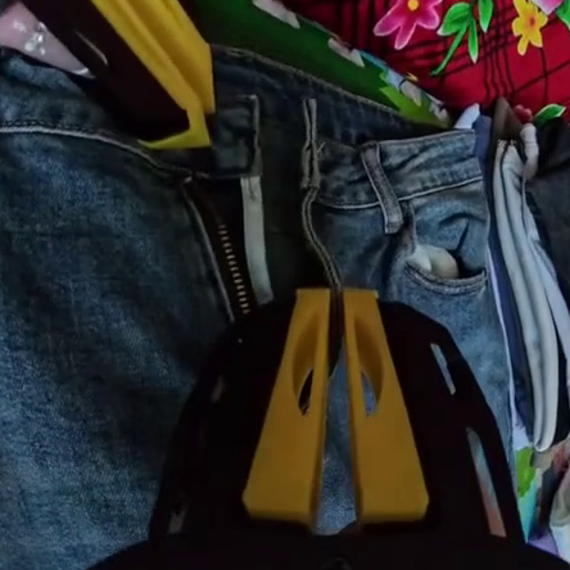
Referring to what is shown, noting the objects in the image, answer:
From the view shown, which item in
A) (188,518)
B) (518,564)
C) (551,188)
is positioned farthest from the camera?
(551,188)

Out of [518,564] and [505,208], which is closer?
[518,564]

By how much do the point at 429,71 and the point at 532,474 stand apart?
54.9 cm

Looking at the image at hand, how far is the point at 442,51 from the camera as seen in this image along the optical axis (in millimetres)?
299

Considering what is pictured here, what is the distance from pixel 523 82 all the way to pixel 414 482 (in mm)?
505

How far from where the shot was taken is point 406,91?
359 millimetres

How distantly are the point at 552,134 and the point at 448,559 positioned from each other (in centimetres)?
43.0

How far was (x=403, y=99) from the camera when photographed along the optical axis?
35.7 cm

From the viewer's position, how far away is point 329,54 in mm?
292

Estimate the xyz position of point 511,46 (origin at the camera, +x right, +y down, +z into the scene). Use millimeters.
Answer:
(260, -292, 322)

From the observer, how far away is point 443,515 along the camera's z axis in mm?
52

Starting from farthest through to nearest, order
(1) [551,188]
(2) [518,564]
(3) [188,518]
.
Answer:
(1) [551,188]
(3) [188,518]
(2) [518,564]

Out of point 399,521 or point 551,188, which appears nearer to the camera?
point 399,521

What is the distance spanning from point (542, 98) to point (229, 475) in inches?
22.21

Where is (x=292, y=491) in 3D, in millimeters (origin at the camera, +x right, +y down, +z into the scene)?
(0, 38, 61)

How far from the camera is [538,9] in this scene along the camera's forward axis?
298 mm

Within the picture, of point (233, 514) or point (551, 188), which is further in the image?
point (551, 188)

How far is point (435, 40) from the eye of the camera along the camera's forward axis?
0.287 m

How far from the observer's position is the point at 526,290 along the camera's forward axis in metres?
0.343

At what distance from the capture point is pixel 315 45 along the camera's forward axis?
28.2cm

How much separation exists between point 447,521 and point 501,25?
470 mm

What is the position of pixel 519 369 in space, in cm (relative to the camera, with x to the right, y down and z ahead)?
(26.8, 9.7, 35.1)
